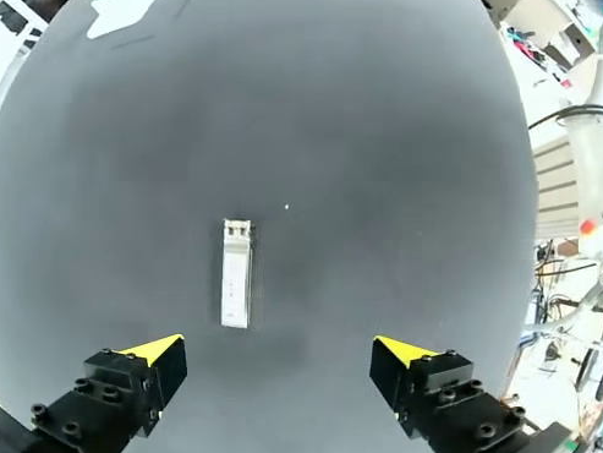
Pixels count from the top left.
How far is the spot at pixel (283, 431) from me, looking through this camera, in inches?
4.5 in.
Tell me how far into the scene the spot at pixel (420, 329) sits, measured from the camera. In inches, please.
It's roughly 4.9 in from the lens.
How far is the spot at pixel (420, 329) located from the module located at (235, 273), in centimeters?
10.6 cm or so.
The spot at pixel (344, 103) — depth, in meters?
It's 0.141 m away.
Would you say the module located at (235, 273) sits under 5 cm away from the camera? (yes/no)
no
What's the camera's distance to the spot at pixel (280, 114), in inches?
The depth is 5.5 in.
